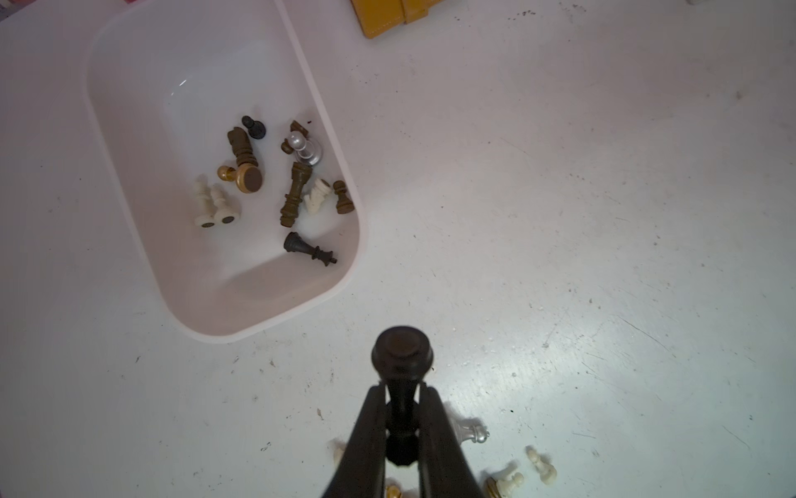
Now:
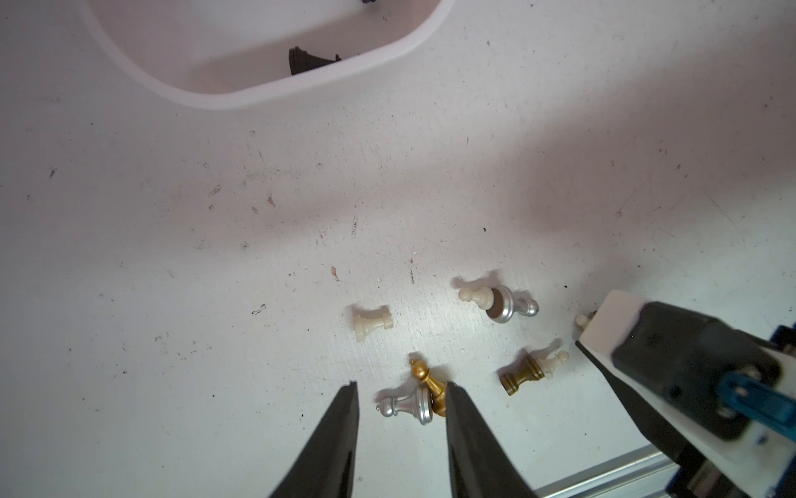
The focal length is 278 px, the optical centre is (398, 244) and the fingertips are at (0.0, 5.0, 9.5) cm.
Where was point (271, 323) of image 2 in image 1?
[275, 457]
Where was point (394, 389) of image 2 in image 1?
out of view
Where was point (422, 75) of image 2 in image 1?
[370, 264]
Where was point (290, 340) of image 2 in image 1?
[289, 471]
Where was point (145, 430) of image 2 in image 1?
out of view
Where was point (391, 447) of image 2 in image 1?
out of view
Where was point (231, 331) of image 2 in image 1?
[246, 465]
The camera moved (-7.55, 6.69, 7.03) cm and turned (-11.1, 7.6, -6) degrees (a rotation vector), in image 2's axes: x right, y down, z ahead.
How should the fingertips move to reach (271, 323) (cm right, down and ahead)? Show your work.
Match in image 1: (275, 457)
Lens distortion: small, but non-square pixels can throw off triangulation
Estimated depth ≈ 20.1 cm
Right of the camera ≈ -9.2 cm
Down from the camera ≈ 5.3 cm
From the fingertips = (right, down, depth) − fingertips = (-9.2, 5.3, 20.1) − (0.0, 5.0, 9.5) = (-9.2, 0.3, 10.6) cm
Between the fingers? no
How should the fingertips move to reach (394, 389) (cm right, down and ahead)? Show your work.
Match in image 1: out of view, so can't triangulate
Estimated depth ≈ 21.9 cm
Right of the camera ≈ -0.4 cm
Down from the camera ≈ 10.7 cm
From the fingertips = (right, down, depth) − fingertips = (-0.4, 10.7, 21.9) − (0.0, 5.0, 9.5) = (-0.4, 5.7, 12.4) cm
Between the fingers? no
